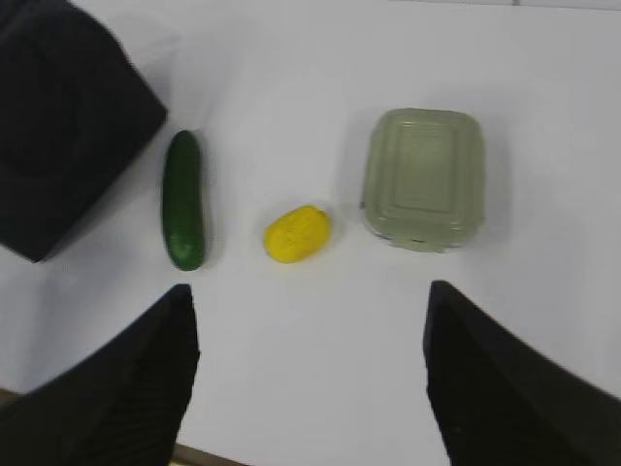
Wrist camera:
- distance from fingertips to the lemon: 0.322 m
